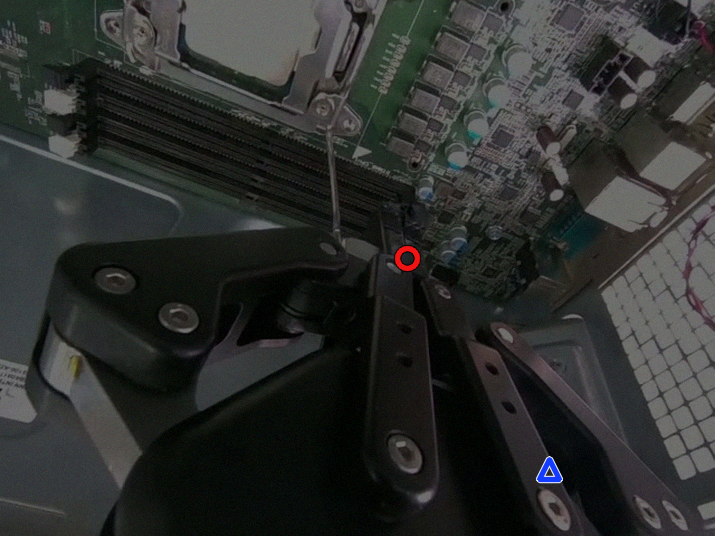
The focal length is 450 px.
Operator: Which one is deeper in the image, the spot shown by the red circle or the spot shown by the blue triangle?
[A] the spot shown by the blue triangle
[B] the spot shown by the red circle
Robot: B
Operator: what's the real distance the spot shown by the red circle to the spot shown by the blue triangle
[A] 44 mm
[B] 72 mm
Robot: B
